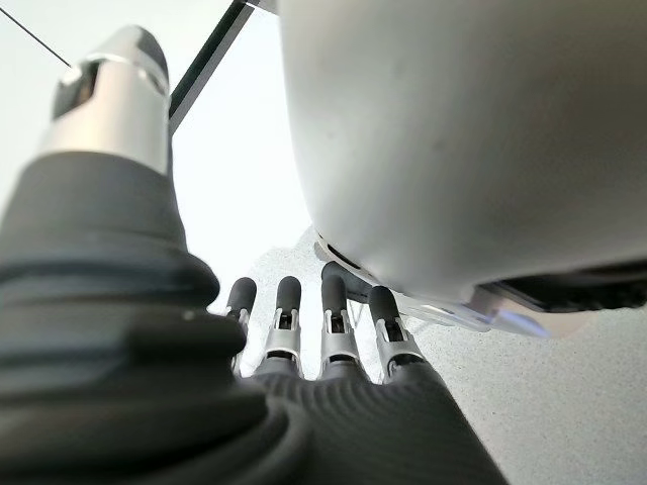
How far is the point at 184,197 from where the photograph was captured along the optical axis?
649 mm

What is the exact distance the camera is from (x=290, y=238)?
0.65 metres

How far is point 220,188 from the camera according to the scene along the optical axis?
65.8cm

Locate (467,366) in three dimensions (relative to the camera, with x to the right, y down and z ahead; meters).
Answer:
(0.350, 0.294, 0.661)

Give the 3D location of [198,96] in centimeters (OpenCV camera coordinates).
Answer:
(-22.1, -28.2, 69.5)

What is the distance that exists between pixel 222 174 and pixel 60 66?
30.1 centimetres

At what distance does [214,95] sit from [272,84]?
13.0 cm

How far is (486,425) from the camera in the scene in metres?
0.64

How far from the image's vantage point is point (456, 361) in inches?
25.99

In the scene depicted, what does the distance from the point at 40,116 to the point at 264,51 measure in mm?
465

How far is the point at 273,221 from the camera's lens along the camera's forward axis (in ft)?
2.13

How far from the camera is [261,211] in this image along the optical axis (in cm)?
65.3

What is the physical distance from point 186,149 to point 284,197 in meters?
0.23

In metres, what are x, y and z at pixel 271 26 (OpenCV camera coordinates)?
(-0.065, -0.462, 0.739)

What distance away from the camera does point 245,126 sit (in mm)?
688

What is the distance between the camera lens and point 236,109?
69.4 cm
